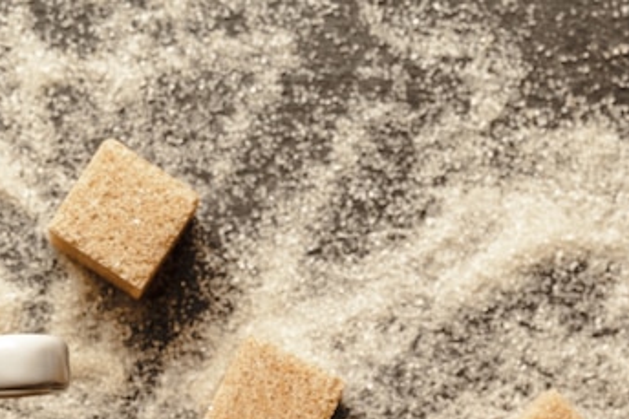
How much distance lies between the cup handle at [6, 365] and the brown sugar cube at [123, 218], point to point in cm? Just the number. -> 5.6
